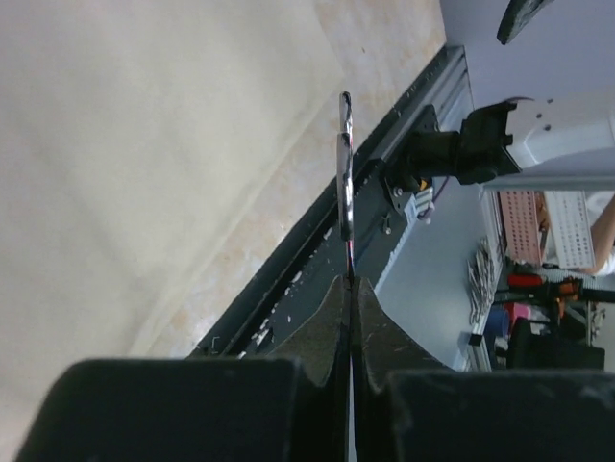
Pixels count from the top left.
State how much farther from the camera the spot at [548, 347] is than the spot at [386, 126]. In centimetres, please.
That's about 249.7 centimeters.
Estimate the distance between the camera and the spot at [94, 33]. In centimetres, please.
About 24.1 centimeters from the camera.
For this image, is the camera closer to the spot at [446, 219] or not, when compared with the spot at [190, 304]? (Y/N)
N
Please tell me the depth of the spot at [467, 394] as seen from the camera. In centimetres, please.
Around 3.1 centimeters.
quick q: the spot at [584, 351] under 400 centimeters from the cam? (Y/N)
Y
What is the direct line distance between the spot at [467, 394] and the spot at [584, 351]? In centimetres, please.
Roughly 372.1 centimeters.
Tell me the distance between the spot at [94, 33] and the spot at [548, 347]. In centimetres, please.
Approximately 357.4 centimeters.
